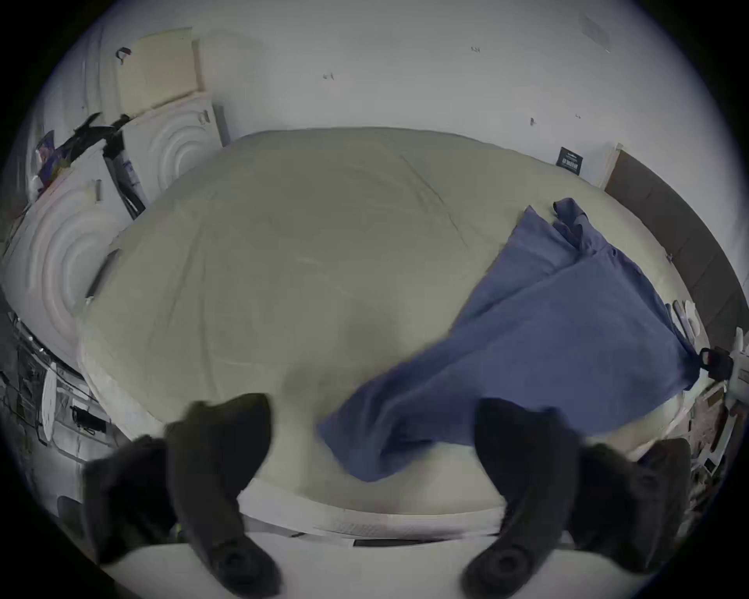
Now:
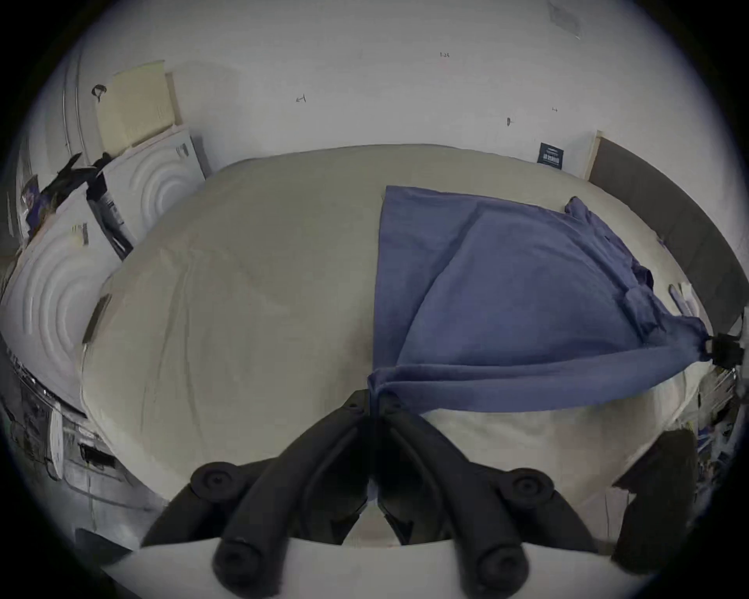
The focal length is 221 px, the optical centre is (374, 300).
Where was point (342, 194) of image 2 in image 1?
[368, 166]
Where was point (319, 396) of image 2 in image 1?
[343, 346]
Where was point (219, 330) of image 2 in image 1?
[238, 279]
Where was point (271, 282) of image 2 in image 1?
[296, 237]
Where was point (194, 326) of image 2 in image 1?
[209, 275]
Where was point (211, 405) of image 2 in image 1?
[222, 352]
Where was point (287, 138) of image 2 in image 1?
[310, 113]
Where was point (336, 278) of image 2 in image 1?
[363, 237]
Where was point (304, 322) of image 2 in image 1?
[331, 274]
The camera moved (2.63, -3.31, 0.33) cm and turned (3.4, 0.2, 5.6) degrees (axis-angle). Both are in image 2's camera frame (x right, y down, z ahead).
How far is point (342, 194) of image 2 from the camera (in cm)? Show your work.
Match in image 1: (368, 166)
Lens distortion: too large to triangulate
Estimated depth: about 42.9 cm
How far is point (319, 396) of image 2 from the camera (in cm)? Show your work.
Match in image 1: (343, 346)
Lens distortion: too large to triangulate
Estimated depth: about 18.2 cm
